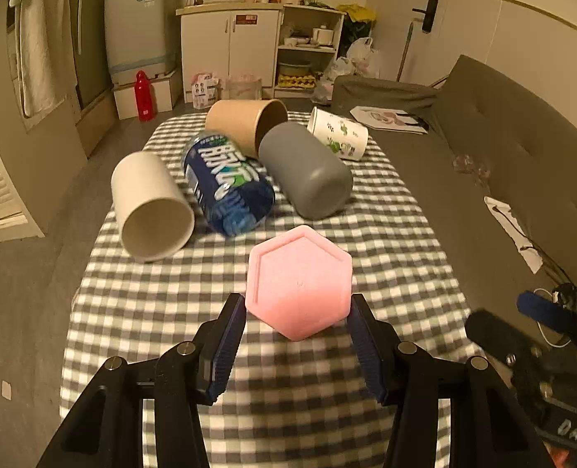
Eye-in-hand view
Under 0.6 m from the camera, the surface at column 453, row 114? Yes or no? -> no
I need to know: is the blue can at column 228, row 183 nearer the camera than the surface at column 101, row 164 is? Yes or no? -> yes
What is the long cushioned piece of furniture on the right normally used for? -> It is normally used for sitting or lounging on.
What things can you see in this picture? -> I can see a checkered tablecloth, several cups, a blue can, a pink hexagonal object, a sofa, a red bottle, a white cabinet and black gripper fingers.
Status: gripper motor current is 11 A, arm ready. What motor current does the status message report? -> The reported gripper motor current is 11 A.
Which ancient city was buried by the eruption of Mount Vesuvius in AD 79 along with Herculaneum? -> Pompeii
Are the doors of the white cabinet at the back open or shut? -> They are shut.
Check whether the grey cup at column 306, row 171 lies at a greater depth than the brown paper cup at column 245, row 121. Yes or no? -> no
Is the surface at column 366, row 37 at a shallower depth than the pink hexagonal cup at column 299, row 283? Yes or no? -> no
